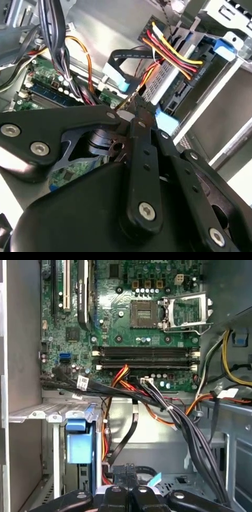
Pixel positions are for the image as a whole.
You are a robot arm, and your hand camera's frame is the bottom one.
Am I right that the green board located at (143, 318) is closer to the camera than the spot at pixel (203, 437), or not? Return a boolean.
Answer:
False
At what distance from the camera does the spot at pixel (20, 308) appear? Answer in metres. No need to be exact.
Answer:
0.24 metres
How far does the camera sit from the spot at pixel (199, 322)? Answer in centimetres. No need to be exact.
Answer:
31 centimetres
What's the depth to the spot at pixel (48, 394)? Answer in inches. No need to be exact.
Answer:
13 inches
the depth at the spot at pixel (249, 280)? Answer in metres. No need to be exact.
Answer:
0.23 metres
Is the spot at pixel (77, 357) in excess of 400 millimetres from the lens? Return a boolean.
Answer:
False
